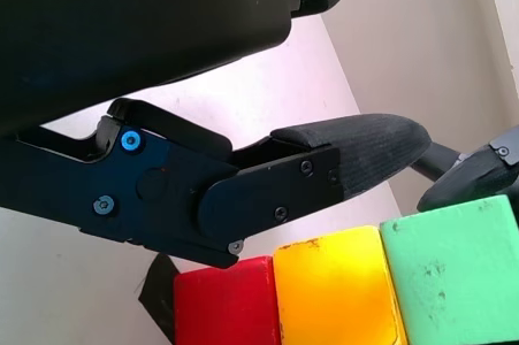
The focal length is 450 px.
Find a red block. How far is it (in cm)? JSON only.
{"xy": [226, 313], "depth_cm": 18.2}
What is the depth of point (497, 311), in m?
0.15
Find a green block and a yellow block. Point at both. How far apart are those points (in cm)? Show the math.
Green block: at (458, 261), depth ≈ 15.6 cm
Yellow block: at (338, 305), depth ≈ 16.5 cm
Offset across the image ≈ 4.4 cm
Depth offset = 16.5 - 15.6 = 0.9 cm
Straight-line distance = √(offset across the image² + depth offset²) = √(4.4² + 0.9²) = 4.5 cm
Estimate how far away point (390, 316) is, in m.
0.16
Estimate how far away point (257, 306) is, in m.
0.18
